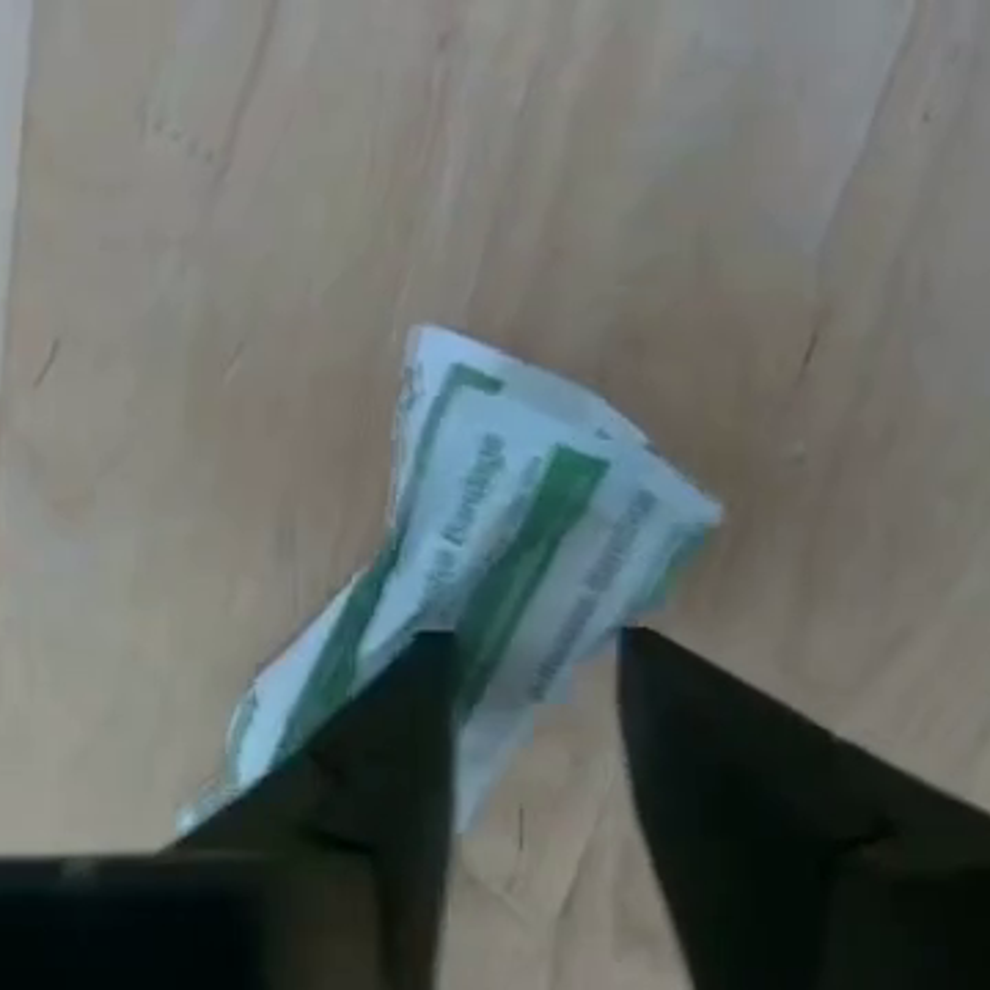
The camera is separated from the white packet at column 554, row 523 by 10.0 centimetres.
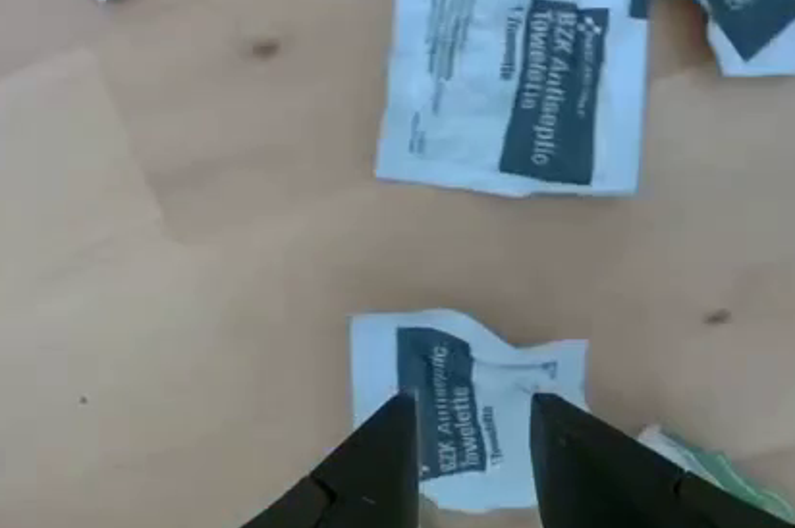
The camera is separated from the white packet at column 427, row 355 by 14.4 centimetres.
